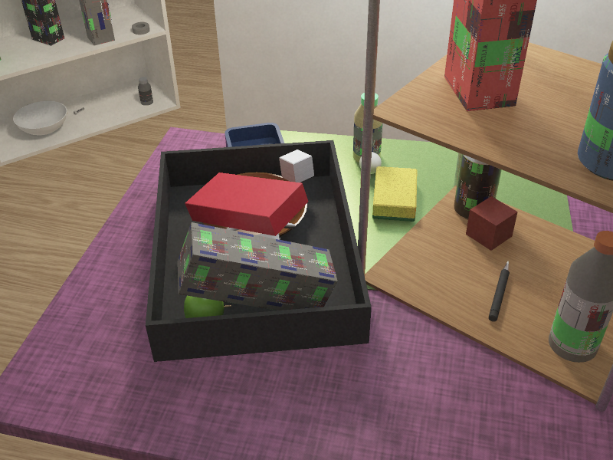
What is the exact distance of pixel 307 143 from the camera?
1270 mm

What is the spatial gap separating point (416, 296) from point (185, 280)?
13.75 inches

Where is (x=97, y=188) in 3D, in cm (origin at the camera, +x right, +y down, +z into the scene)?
(-67.2, -13.2, 234.7)

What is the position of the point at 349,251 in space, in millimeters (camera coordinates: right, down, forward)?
(65, 34, 1119)

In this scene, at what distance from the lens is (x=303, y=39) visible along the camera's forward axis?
1.638 m

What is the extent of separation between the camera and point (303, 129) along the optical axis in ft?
5.896

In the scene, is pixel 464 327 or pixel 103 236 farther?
pixel 103 236

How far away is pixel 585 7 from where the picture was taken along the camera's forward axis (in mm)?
1449

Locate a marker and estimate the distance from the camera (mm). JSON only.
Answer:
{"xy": [499, 294], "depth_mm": 1069}

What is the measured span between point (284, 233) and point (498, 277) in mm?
336

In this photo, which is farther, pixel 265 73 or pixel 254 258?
pixel 265 73

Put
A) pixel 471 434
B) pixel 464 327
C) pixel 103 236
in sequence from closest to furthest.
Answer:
pixel 471 434 → pixel 464 327 → pixel 103 236

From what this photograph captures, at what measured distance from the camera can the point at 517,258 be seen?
1.143m

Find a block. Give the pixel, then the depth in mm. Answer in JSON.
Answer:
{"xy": [491, 223], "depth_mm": 1129}

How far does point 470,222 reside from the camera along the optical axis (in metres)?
1.167

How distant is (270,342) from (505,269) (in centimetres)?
37.8

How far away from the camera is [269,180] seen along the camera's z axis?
113.8cm

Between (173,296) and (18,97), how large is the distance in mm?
1843

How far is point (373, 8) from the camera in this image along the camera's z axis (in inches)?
32.51
